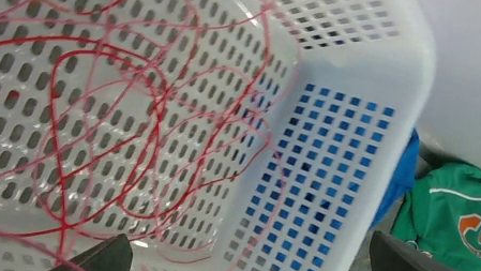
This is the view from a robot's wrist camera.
Question: Report the distance the basket at x=253, y=252 lies ahead of the fingertips along the gripper's heading. (Unit: centimetres) Format: JSON
Answer: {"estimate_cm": 9.5}

